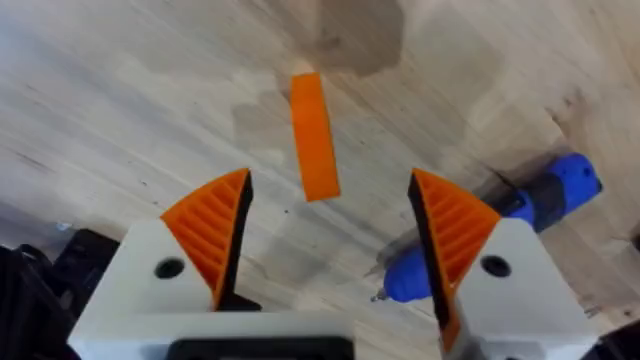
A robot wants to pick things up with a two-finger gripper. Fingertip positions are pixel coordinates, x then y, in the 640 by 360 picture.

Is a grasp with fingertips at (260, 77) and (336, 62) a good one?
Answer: No

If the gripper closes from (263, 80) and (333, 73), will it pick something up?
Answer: No

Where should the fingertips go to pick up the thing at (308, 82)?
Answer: [[279, 148], [349, 134]]

